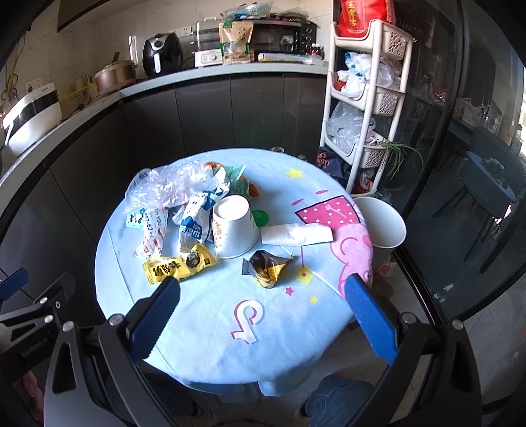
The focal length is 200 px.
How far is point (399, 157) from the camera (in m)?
0.751
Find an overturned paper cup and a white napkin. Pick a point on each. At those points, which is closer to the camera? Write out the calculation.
Overturned paper cup: at (233, 227), depth ~ 27.6 cm
White napkin: at (298, 234), depth ~ 33.4 cm
Depths: 27.6 < 33.4
Closer: overturned paper cup
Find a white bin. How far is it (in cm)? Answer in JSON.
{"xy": [381, 220], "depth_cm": 57.3}
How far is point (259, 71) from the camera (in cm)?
89.4
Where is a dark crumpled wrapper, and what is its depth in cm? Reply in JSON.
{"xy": [266, 267], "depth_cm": 26.9}
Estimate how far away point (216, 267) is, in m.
0.305
